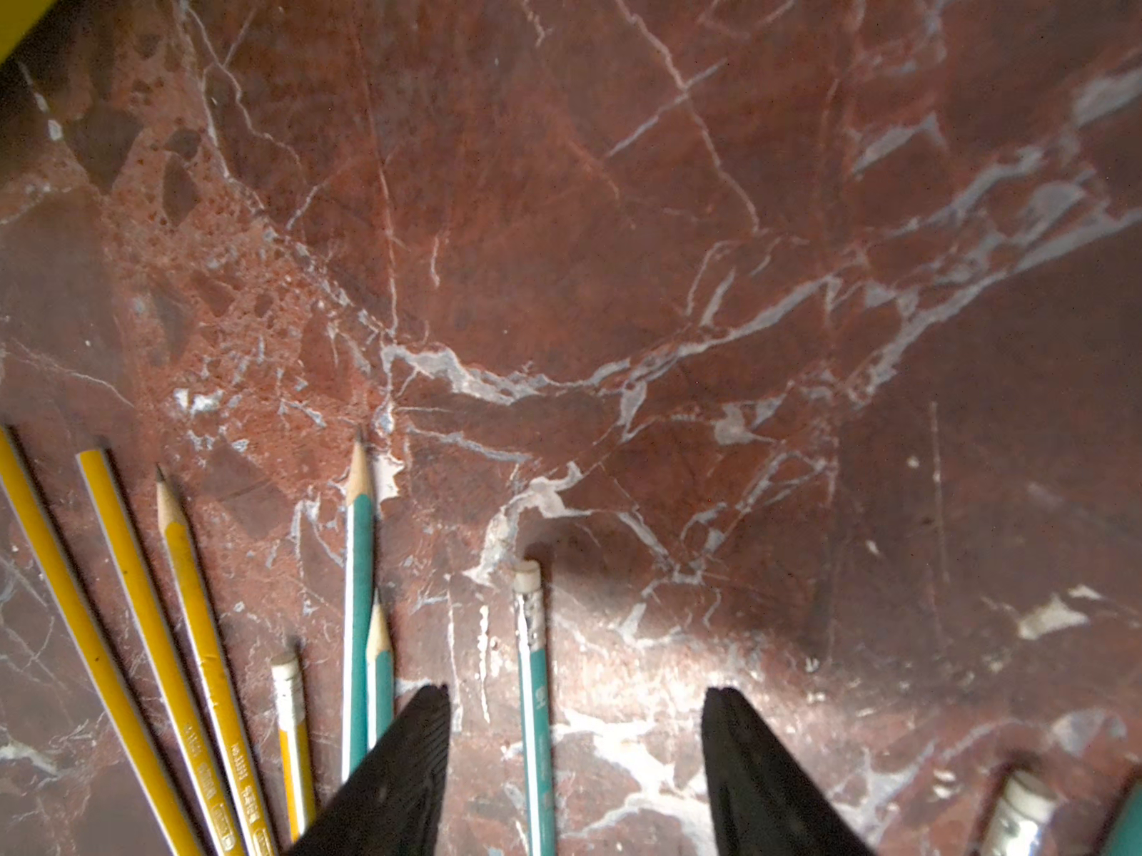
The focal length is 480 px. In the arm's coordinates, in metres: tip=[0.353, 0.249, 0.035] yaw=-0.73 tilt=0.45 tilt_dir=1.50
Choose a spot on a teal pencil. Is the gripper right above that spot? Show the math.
Teal pencil: pixel (536, 702)
Spot straight below the gripper: (609, 634)
Gap right in the picture ≈ -0.019 m
Gap up in the picture ≈ -0.018 m
Picture right, in the arm's axes = (cos(yaw), sin(yaw)) = (cos(-0.73), sin(-0.73)) = (0.745, -0.667)
Picture up, in the arm's axes = (-sin(yaw), cos(yaw)) = (0.667, 0.745)
Move = gap right * picture right + gap up * picture up = -0.019 * (0.745, -0.667) + (-0.018) * (0.667, 0.745) = (-0.026, -0.001) m
Target = tip + move = (0.353, 0.249) + (-0.026, -0.001) = (0.327, 0.248) m
Length of the move = sqrt((-0.026)^2 + (-0.001)^2) = 0.026 m
Lined up (within 0.02 m)? 0.026 >= 0.02, so no
